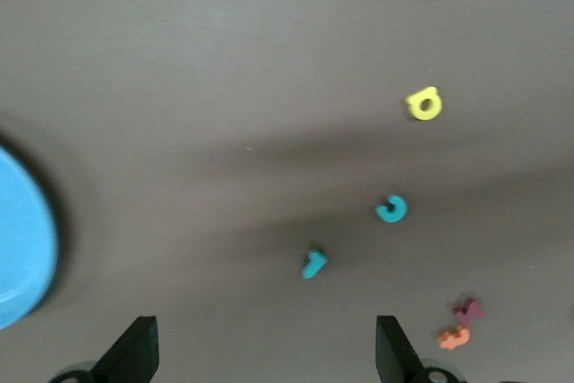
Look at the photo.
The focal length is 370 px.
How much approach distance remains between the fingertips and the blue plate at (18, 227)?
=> 15.3 centimeters
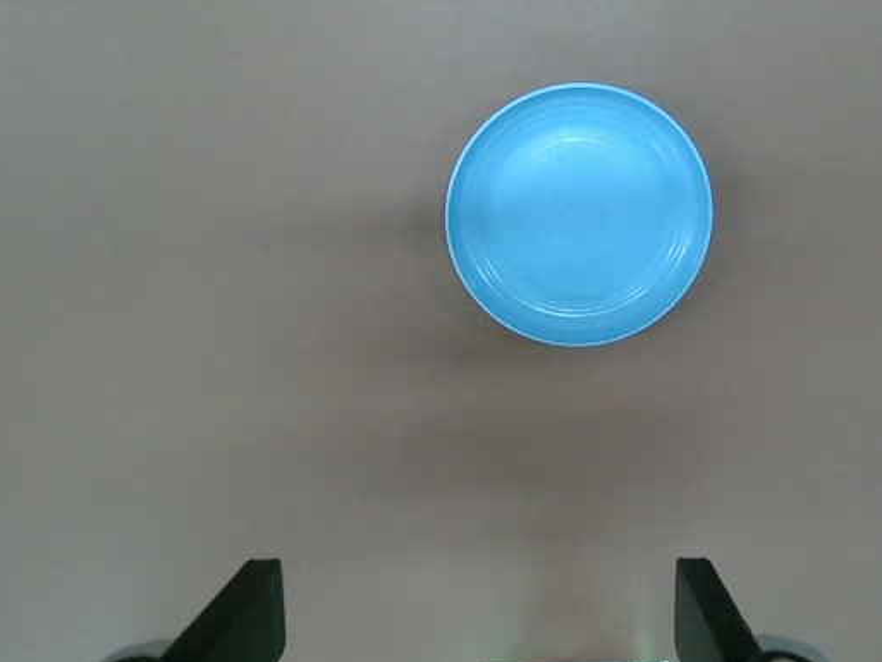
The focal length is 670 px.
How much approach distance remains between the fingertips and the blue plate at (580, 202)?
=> 35.5 centimeters
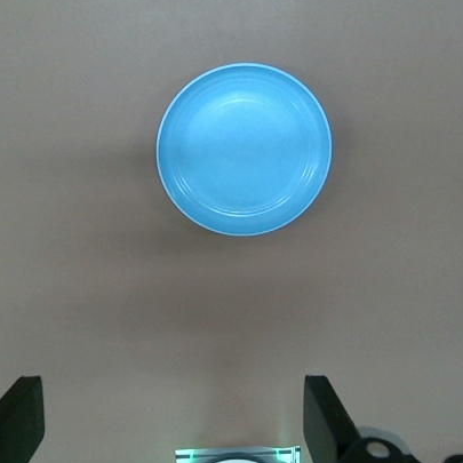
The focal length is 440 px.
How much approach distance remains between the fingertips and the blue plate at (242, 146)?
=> 36.3 centimeters
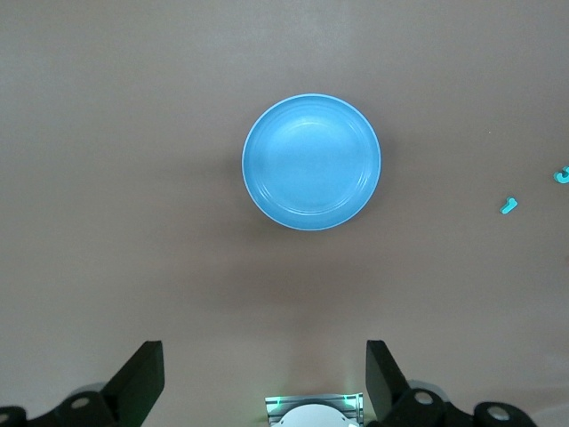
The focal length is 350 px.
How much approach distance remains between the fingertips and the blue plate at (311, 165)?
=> 35.5 centimeters
